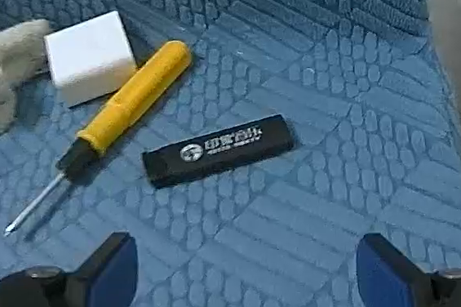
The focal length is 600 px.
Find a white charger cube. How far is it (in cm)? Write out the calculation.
Position in the image: (89, 59)
Opposite edges: (50, 73), (129, 45)
Size in the image = √((129 − 50)² + (73 − 45)²) = 84 px
Actual size ≈ 5.4 cm
Distance = focal length × actual size / size in the image = 600 × 5.4 / 84 = 38.6 cm
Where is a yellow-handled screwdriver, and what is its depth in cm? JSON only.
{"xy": [170, 59], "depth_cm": 38.2}
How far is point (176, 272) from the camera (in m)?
0.300
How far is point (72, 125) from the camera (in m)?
0.374
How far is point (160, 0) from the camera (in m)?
0.394
